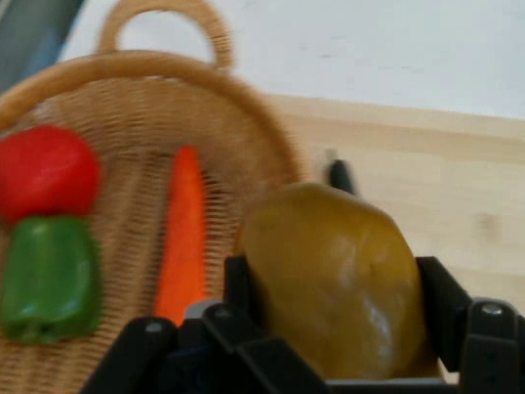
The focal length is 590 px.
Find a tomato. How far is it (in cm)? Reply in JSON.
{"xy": [42, 169], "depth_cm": 38.1}
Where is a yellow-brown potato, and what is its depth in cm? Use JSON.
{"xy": [335, 272], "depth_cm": 15.4}
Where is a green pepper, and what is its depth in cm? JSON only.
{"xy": [51, 290], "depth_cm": 37.2}
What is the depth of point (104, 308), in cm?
41.2
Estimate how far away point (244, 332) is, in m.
0.125
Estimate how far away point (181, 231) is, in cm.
40.7
